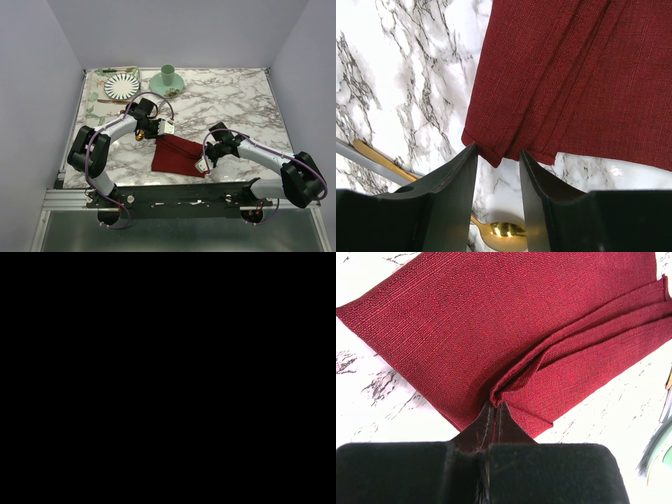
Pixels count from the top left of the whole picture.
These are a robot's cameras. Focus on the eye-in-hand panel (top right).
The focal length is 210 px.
From the viewpoint of this photo, the gold spoon at (501, 230) is 198 mm away.
The silver knife at (351, 153) sits 210 mm from the camera.
From the lens, point (446, 117) is about 183 mm away.
